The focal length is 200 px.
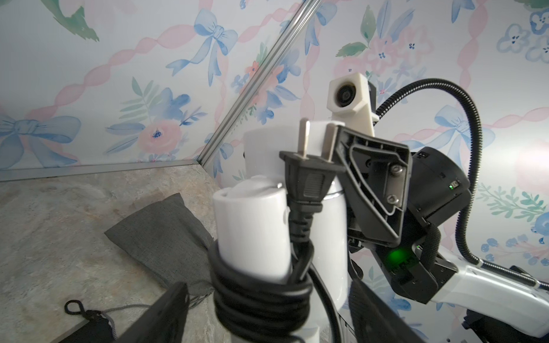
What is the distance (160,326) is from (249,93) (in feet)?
2.432

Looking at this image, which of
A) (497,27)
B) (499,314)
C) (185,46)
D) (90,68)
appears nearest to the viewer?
(499,314)

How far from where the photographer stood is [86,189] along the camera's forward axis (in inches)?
15.83

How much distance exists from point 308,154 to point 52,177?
1.731ft

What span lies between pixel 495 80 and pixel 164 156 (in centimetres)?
95.6

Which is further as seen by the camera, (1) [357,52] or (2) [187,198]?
(1) [357,52]

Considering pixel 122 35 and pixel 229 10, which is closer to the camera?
pixel 122 35

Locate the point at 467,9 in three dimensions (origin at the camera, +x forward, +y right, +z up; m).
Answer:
(0.534, 0.499, 0.392)

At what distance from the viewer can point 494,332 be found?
293 millimetres

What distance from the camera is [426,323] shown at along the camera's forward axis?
2.028 ft

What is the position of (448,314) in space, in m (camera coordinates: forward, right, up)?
(0.597, 0.523, -0.401)

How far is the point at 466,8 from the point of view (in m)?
0.535

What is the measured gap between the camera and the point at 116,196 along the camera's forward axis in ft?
1.436

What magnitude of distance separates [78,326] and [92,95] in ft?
1.188

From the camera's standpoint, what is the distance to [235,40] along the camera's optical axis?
54.9cm

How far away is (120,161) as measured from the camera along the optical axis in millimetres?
526

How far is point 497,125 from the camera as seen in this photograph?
1.749 ft

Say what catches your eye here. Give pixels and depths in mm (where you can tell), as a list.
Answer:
- bulging grey pouch [162,238]: 383 mm
- plug [310,167]
